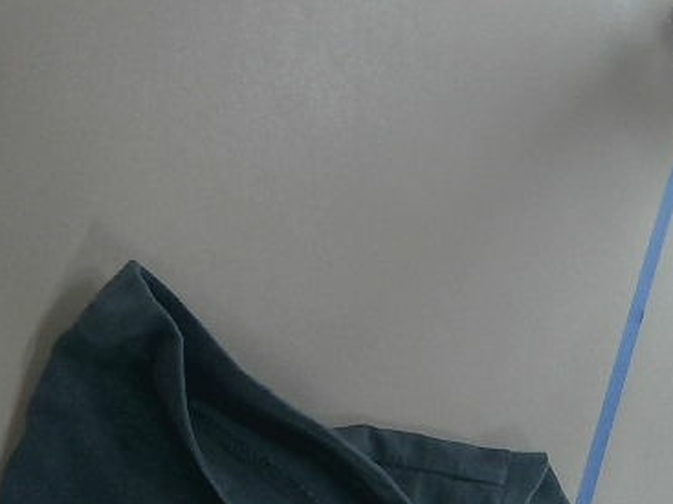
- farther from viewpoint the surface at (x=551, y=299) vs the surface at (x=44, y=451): the surface at (x=551, y=299)
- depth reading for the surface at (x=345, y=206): 31.1 centimeters
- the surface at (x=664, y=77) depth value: 44.0 centimeters
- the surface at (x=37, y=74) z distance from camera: 24.6 centimeters
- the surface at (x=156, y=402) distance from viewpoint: 25.2 centimeters
